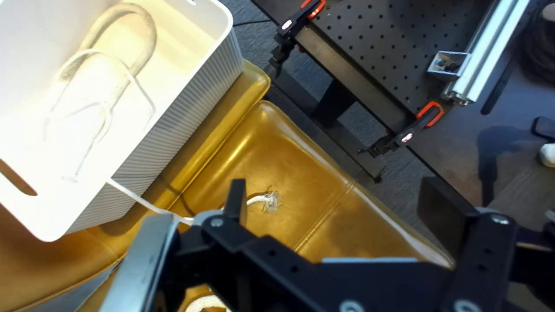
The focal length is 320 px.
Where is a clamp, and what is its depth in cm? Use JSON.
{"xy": [430, 114], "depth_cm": 52.5}
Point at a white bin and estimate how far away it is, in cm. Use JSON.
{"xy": [29, 22], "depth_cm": 49.0}
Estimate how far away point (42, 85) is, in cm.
56.9
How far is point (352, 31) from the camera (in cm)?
54.8
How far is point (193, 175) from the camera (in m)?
0.566
